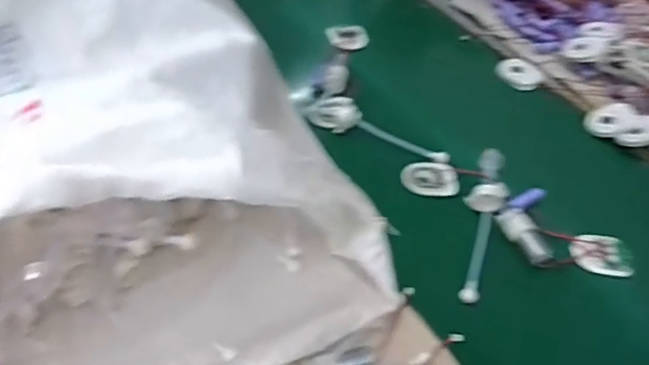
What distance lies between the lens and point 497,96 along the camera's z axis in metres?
0.987

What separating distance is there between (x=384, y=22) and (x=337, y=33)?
10.44 inches

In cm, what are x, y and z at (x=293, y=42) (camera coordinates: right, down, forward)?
(-5.2, -23.5, 95.6)

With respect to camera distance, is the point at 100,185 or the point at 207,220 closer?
the point at 100,185

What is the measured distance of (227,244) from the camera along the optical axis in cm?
54.5

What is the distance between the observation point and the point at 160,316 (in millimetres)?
490

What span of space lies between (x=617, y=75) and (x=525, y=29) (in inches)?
6.26

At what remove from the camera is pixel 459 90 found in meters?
1.030

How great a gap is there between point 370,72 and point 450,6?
0.222 metres

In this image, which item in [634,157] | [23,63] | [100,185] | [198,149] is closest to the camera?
[100,185]

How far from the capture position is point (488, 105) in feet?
3.281

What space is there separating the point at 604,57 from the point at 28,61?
735 millimetres

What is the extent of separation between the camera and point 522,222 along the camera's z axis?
0.609 m

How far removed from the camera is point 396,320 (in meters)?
0.517

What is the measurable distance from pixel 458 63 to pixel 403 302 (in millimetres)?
634

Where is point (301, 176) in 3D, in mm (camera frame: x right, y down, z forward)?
(-18, -5, 430)

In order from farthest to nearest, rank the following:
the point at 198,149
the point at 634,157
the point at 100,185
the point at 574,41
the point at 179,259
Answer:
the point at 574,41, the point at 634,157, the point at 179,259, the point at 198,149, the point at 100,185

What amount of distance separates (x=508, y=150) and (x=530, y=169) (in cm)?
4.9

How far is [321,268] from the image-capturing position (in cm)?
53.9

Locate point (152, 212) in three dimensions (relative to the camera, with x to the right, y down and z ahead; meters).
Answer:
(-0.143, 0.025, 0.472)

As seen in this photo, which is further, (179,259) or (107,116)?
(179,259)

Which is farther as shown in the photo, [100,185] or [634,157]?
[634,157]

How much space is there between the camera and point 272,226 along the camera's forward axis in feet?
1.834
